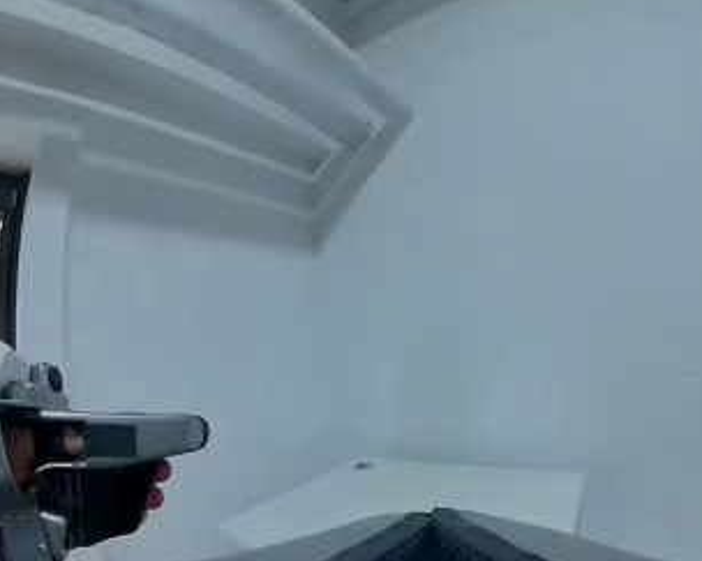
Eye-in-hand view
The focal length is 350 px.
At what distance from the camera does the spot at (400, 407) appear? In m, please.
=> 1.173
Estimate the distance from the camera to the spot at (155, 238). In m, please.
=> 1.055
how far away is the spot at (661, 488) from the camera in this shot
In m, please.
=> 0.587
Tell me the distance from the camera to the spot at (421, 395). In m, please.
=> 1.123
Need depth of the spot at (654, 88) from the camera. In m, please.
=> 0.726
